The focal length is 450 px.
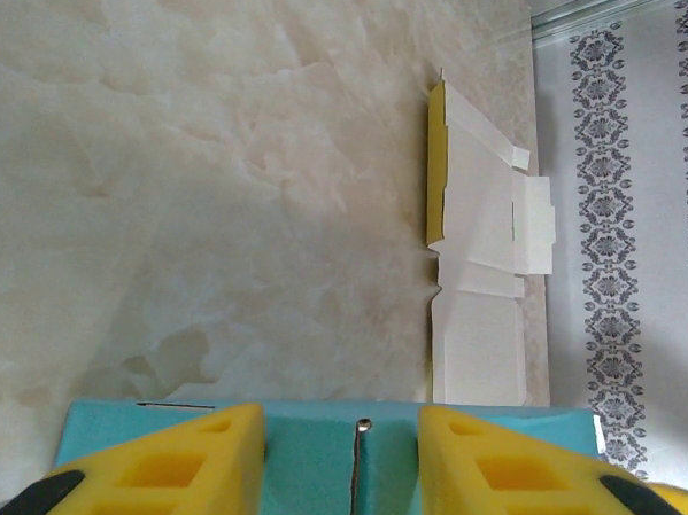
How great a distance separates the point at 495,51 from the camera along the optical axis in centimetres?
54.4

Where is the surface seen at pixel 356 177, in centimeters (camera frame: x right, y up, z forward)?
(0.8, 5.4, 30.5)

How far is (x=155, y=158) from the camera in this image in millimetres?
191

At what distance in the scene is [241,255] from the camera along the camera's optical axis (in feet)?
0.734

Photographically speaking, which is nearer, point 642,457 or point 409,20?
point 409,20

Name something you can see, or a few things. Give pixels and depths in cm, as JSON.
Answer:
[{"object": "teal card", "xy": [310, 467], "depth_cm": 9.3}]

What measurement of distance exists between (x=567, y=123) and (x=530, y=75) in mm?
116

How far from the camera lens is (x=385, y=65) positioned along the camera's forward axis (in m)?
0.341

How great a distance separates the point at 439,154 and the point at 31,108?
271 millimetres

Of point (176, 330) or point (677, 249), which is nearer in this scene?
point (176, 330)

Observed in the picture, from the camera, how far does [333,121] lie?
0.946 ft

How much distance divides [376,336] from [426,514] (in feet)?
0.744

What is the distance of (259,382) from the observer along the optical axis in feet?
0.747

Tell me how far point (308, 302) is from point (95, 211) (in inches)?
4.90

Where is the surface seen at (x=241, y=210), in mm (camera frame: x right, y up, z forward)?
(-51, 24, 226)

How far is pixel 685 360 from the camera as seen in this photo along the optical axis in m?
0.606

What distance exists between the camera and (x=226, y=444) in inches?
2.84

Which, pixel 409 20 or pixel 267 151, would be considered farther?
pixel 409 20
